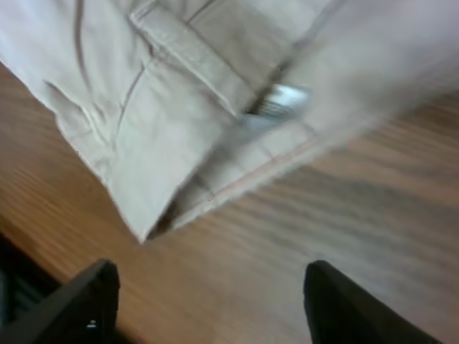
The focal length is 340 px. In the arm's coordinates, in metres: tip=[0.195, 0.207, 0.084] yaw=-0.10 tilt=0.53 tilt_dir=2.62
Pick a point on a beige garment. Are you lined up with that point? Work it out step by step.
Beige garment: at (116, 44)
Spot straight below the gripper: (295, 189)
Error right in the picture ≈ -0.111 m
Error up in the picture ≈ 0.073 m
Picture right, in the arm's axes = (cos(yaw), sin(yaw)) = (cos(-0.10), sin(-0.10)) = (0.995, -0.100)
Picture up, in the arm's axes = (-sin(yaw), cos(yaw)) = (0.100, 0.995)
Move = error right × picture right + error up × picture up = -0.111 × (0.995, -0.100) + 0.073 × (0.100, 0.995) = (-0.103, 0.084) m
Goal = tip + move = (0.195, 0.207) + (-0.103, 0.084) = (0.092, 0.291) m
Length of the move = √((-0.103)² + 0.084²) = 0.133 m
Lined up (within 0.02 m)? 0.133 ≥ 0.02, so no
